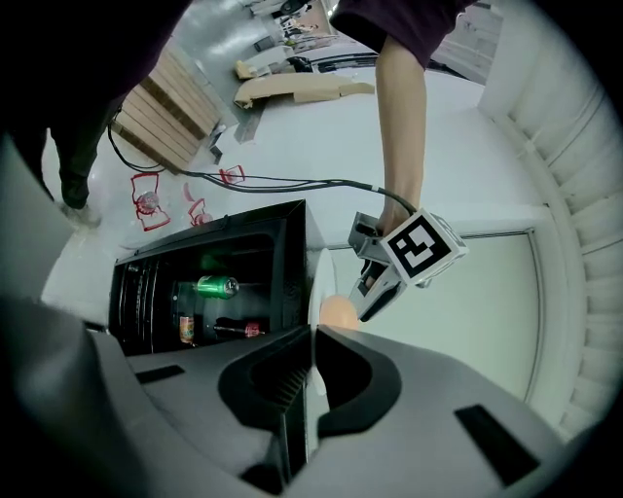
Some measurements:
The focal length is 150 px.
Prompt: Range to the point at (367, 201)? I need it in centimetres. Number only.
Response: 69.5

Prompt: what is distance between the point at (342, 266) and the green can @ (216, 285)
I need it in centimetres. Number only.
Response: 59.9

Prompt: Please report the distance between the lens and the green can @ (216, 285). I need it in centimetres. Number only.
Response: 32.1

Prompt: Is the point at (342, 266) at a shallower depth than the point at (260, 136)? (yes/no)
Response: Yes.

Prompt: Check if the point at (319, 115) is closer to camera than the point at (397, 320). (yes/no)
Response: No.

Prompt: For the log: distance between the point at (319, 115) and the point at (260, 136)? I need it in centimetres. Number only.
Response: 54.7

